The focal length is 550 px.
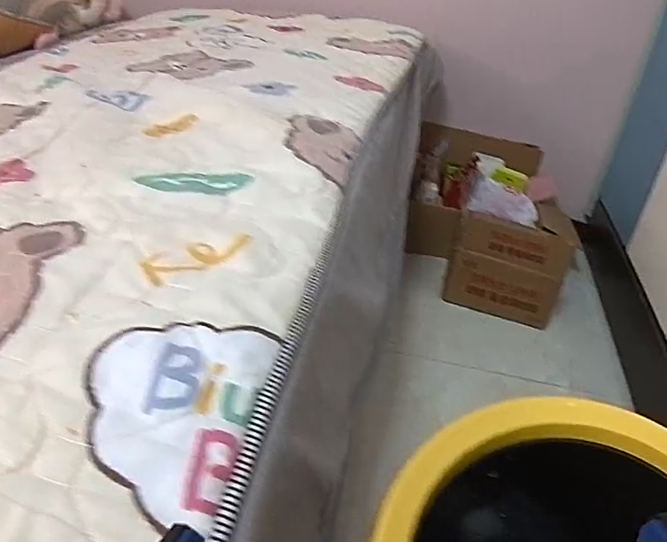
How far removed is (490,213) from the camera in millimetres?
1225

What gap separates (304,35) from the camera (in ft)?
4.086

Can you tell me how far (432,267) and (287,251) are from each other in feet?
3.660

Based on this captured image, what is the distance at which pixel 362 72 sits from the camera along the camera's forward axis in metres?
0.943

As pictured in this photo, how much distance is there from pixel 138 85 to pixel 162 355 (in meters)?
0.645

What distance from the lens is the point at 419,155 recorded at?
162.7cm

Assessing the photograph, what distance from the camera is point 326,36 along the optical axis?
4.078 ft

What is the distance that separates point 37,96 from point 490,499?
84.1cm

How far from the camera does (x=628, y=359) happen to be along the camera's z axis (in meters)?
1.182

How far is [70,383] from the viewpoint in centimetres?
26.4

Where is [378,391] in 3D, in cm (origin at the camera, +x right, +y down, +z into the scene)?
(8.8, 23.8, 105.6)

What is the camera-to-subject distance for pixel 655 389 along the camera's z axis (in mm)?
1001

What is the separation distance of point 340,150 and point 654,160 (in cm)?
105.9

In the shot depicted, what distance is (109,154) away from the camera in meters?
0.528

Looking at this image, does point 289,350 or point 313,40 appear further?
point 313,40

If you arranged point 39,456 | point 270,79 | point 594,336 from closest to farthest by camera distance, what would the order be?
point 39,456 → point 270,79 → point 594,336

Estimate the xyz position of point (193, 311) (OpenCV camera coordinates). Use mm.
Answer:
(-85, 22, 322)

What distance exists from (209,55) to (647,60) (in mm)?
1236

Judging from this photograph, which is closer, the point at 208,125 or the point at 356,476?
the point at 208,125

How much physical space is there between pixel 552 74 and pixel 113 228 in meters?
1.478

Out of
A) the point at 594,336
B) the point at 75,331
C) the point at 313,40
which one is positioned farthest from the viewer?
the point at 594,336

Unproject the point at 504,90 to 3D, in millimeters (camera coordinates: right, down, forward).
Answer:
(498, -572, 1560)

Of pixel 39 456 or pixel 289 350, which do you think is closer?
pixel 39 456
